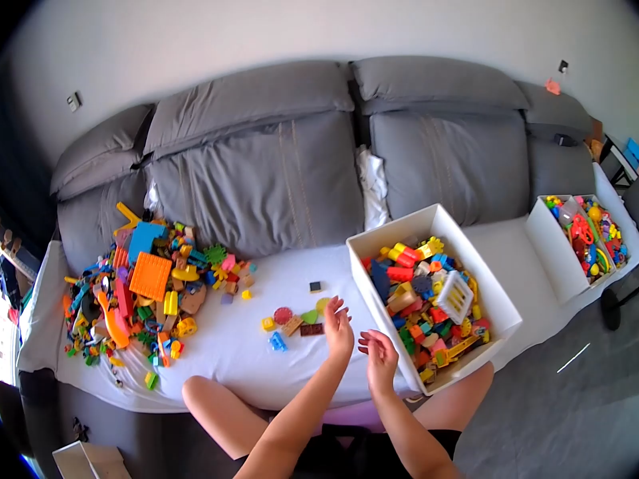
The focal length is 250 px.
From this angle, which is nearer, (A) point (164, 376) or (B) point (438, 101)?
(A) point (164, 376)

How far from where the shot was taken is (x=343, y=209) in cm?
72.5

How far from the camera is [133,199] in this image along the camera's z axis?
2.415 ft

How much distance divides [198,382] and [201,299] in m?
0.282

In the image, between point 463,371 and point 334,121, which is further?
point 334,121

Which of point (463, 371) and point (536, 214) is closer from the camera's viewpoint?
point (463, 371)

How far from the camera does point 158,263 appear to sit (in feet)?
2.148

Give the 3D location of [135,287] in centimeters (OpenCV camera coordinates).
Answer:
(-58.1, 14.6, 60.2)

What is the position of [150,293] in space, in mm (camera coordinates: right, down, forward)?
(-520, 164, 613)

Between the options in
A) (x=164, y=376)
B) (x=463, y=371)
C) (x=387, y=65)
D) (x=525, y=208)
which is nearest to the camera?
(x=463, y=371)

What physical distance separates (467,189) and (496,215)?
0.203m

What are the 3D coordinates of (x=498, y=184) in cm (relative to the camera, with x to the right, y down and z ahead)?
(66.3, -20.8, 72.4)

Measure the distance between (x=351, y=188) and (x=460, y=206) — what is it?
14.91 inches

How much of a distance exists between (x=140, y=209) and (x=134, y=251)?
186 mm

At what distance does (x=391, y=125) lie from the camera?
0.702 metres

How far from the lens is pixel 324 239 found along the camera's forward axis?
760 millimetres

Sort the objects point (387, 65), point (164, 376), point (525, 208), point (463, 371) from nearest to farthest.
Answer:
point (463, 371) → point (164, 376) → point (387, 65) → point (525, 208)

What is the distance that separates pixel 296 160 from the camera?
2.218 feet

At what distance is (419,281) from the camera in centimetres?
55.7

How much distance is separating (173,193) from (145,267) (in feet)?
0.858

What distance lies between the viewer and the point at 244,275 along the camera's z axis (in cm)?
74.0

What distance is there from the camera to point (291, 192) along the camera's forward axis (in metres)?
0.687

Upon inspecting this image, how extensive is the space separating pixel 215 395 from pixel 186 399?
0.094 m
